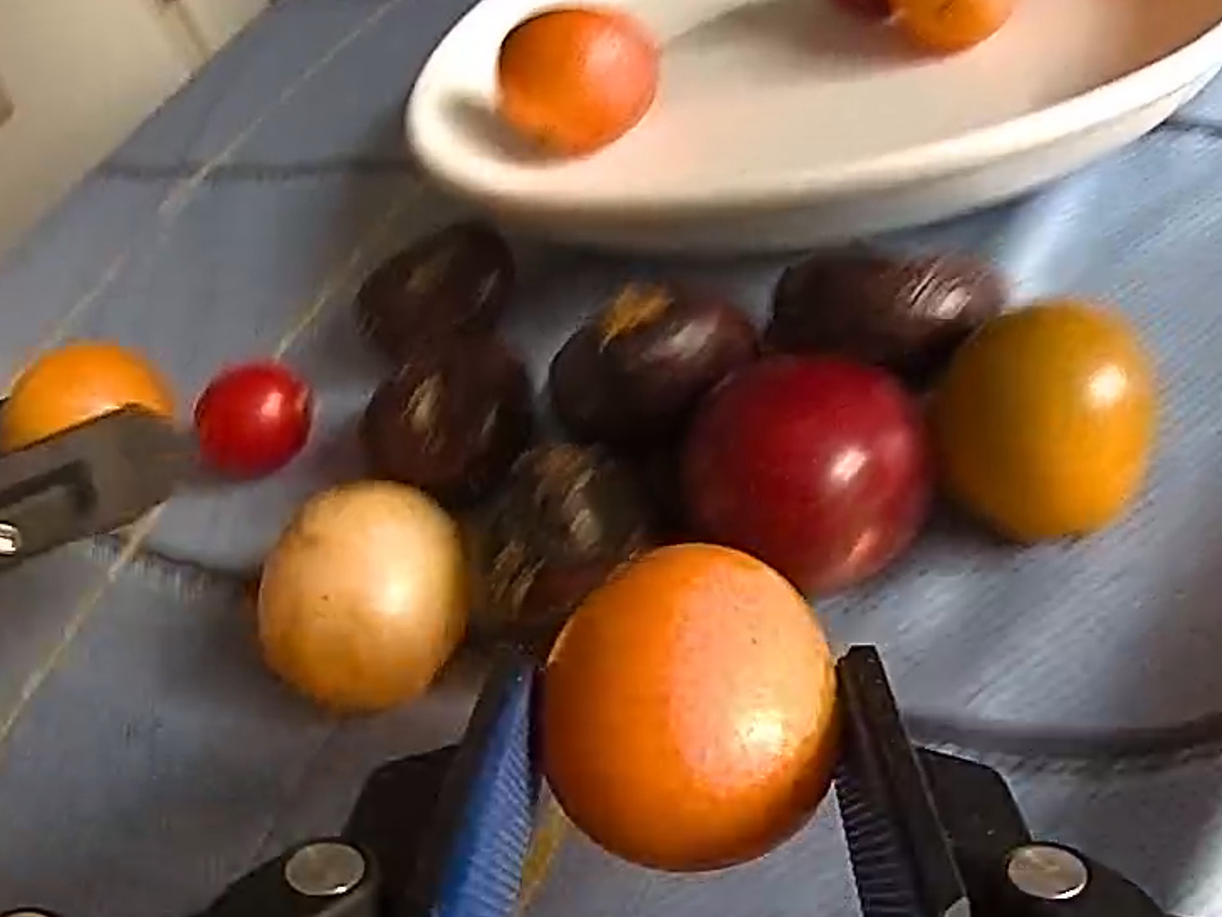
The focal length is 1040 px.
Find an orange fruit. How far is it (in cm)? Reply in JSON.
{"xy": [689, 709], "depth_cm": 9.9}
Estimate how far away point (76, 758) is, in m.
0.199
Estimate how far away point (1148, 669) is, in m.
0.144
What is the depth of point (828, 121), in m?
0.270
